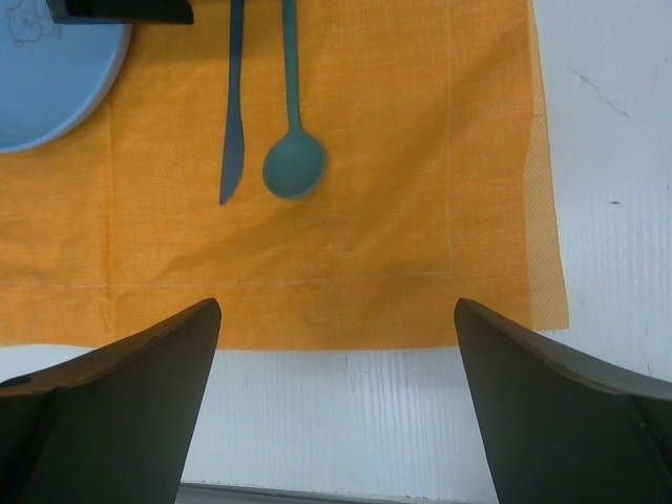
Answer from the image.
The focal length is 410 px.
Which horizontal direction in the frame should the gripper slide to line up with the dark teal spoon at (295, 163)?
left
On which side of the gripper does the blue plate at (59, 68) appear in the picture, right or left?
left
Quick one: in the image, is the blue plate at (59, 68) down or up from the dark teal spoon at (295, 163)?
up
